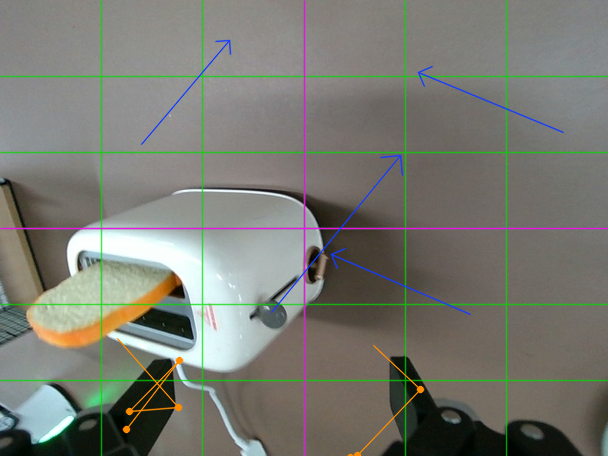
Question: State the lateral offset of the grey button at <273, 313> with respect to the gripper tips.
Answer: left by 0.02 m

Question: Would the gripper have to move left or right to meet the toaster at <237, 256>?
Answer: left

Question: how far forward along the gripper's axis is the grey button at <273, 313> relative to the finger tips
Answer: approx. 0.13 m

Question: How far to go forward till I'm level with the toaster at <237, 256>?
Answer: approx. 0.14 m

